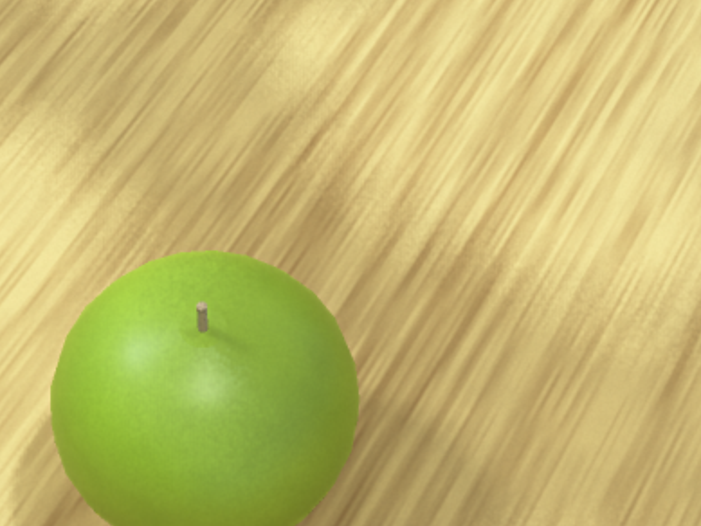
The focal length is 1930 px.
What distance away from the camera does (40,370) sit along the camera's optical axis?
0.56m

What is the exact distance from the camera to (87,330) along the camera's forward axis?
490 mm

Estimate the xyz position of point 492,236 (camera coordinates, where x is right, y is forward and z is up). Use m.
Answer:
(0.043, 0.585, 0.008)

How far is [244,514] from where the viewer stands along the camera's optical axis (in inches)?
18.96

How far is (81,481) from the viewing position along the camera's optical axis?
489mm

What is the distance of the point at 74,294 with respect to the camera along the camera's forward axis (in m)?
0.57

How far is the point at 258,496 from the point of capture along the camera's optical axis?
1.572 feet

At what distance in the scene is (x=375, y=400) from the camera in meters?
0.55

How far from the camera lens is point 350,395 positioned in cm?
49.7

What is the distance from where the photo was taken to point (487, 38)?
629mm
